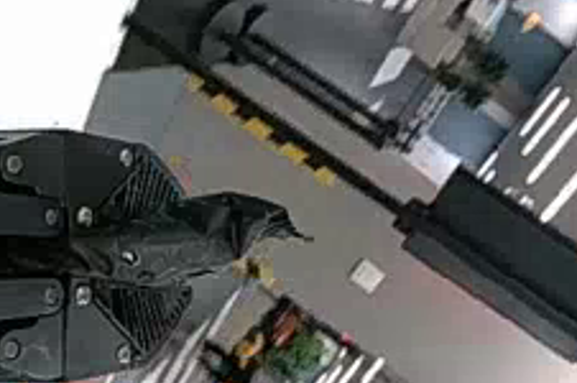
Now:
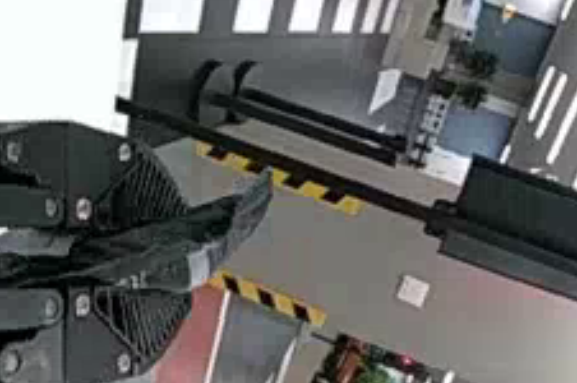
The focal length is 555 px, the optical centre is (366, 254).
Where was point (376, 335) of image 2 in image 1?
[320, 310]
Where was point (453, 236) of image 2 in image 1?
[419, 236]
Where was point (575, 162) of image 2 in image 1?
[554, 188]
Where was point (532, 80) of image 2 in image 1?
[533, 97]
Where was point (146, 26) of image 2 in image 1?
out of view
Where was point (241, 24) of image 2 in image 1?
out of view
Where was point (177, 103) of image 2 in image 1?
[181, 30]
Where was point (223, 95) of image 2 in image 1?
[228, 34]
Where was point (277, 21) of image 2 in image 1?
out of view
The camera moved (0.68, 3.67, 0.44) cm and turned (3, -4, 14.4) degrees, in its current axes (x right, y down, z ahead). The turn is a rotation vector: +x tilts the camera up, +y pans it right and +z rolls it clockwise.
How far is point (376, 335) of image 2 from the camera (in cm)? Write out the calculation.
Match in image 1: (320, 310)
Lens distortion: small
With the camera's turn undone = (320, 310) rotated by (-3, 4, -14.4) degrees = (377, 344)
Shift in y = 344 - 335 = 9 px, too small to triangulate
Depth by eye ≈ 258.1 cm
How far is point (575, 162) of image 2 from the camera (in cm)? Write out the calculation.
Match in image 1: (554, 188)
Lens distortion: small
With the camera's turn undone = (554, 188) rotated by (-3, 4, -14.4) degrees = (577, 165)
Shift in y = 165 - 162 = 3 px, too small to triangulate
Depth by eye ≈ 676.9 cm
